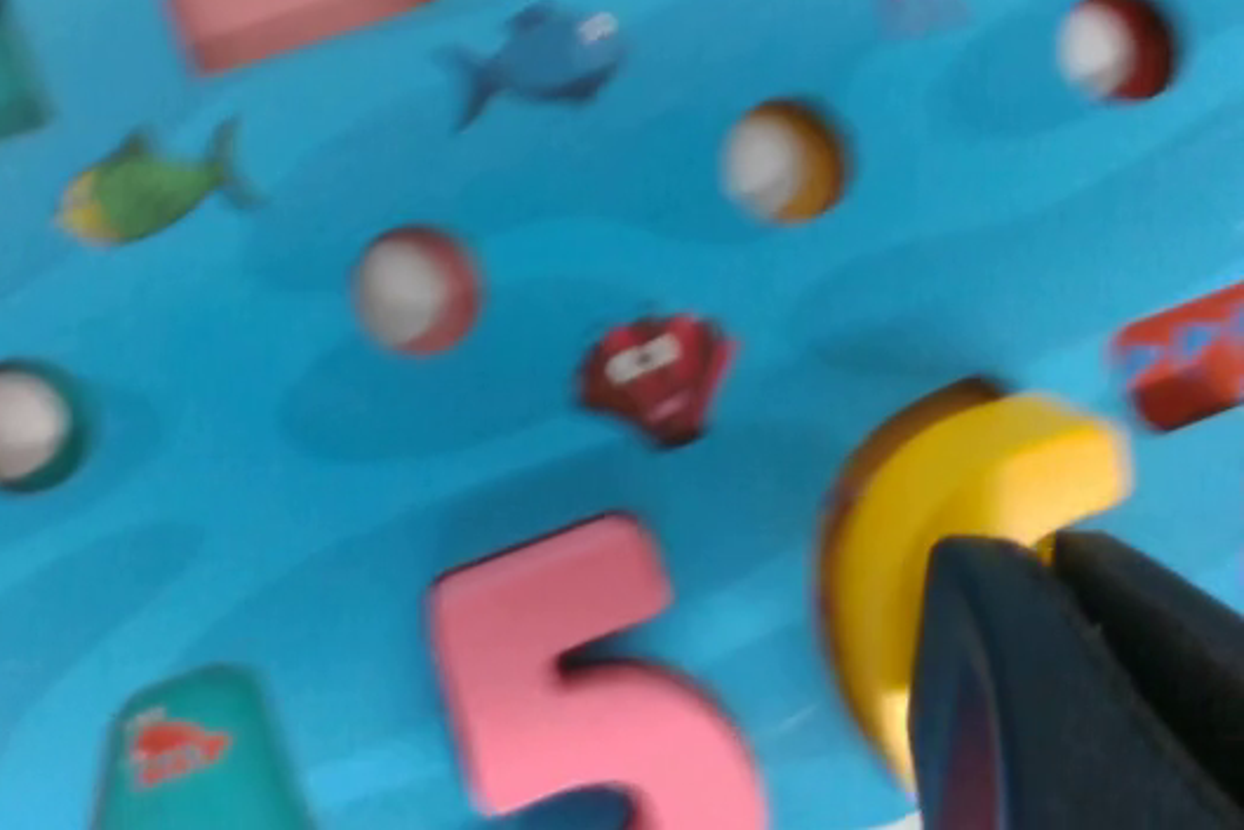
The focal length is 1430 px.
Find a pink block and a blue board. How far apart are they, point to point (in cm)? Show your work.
Pink block: pixel (542, 730), depth ≈ 13.1 cm
Blue board: pixel (273, 494), depth ≈ 13.4 cm
Offset in the image plane ≈ 3.3 cm
Depth offset = 13.4 − 13.1 = 0.3 cm
Straight-line distance = √(offset in the image plane² + depth offset²) = √(3.3² + 0.3²) = 3.3 cm
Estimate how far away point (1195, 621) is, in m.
0.10
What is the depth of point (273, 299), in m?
0.13
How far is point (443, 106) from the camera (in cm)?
13.7
